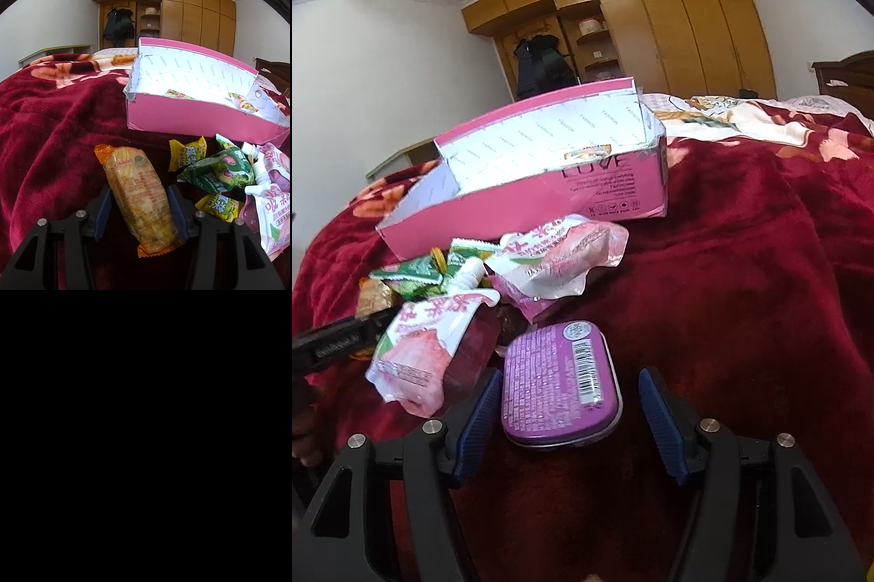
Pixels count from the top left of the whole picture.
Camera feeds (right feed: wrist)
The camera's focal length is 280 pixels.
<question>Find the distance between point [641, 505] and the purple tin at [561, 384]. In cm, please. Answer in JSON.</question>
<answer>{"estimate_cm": 5.5}</answer>
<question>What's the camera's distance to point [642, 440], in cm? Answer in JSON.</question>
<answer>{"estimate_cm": 8.8}</answer>
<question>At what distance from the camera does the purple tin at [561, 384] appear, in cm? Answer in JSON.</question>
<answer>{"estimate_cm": 10.0}</answer>
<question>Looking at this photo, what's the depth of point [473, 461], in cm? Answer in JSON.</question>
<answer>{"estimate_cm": 6.9}</answer>
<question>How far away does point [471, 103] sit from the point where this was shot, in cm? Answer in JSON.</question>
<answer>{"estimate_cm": 210.3}</answer>
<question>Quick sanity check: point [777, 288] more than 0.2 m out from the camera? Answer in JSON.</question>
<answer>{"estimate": false}</answer>
